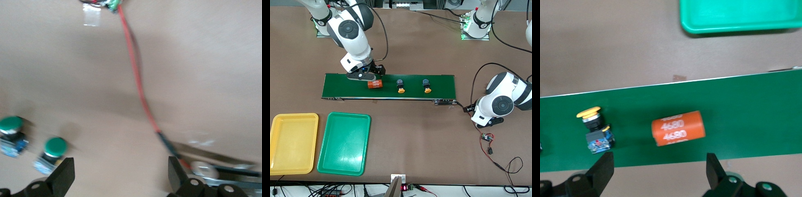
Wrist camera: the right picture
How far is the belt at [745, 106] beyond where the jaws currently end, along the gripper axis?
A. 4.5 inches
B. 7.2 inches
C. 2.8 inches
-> A
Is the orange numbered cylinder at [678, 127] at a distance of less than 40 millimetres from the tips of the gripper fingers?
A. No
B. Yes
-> A
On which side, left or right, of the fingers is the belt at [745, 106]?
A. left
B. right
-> B
